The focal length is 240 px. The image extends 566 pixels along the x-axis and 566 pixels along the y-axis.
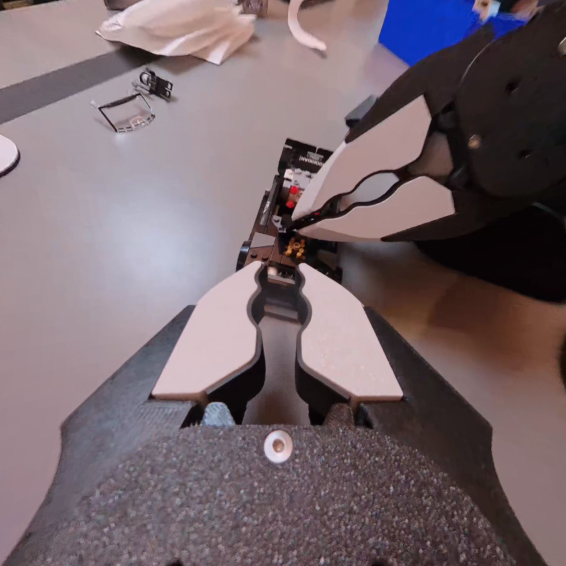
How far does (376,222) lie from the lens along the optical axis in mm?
147

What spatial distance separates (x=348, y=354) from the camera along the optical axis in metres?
0.074

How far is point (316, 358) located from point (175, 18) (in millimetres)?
447

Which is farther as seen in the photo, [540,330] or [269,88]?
[269,88]

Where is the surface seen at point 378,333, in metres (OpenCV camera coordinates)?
(0.033, 0.017, 0.083)

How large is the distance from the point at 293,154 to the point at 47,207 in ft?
0.692

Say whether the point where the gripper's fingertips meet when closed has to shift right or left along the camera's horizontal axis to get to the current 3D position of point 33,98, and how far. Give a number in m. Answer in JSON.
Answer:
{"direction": "left", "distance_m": 0.253}

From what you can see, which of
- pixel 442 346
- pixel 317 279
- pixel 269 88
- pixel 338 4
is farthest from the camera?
pixel 338 4

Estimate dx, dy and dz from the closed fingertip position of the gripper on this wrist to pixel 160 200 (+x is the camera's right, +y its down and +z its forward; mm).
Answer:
(-108, -64, 68)

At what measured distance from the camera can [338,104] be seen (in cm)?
34.6

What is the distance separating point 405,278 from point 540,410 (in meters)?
0.136

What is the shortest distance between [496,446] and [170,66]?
0.520m

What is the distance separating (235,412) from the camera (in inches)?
5.64

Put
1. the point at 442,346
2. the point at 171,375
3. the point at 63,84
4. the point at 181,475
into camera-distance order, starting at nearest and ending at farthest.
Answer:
the point at 181,475, the point at 171,375, the point at 442,346, the point at 63,84

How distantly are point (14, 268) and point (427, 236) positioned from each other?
0.894ft

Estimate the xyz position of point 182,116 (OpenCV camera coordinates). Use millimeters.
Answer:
(-115, -190, 271)

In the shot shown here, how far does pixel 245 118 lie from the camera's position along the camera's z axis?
29.0 centimetres

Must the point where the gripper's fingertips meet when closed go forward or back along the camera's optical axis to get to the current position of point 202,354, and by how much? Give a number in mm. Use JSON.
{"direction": "back", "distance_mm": 71}

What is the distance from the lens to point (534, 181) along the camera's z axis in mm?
118

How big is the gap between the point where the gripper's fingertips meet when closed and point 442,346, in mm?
151

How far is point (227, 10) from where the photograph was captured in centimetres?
33.1

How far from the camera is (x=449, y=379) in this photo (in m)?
0.179

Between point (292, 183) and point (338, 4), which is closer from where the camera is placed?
point (292, 183)

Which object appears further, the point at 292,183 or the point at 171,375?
the point at 292,183

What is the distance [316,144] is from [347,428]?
0.312 metres

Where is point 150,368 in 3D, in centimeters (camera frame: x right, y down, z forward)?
(-3.8, 2.5, 6.8)

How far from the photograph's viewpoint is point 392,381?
6.7 centimetres
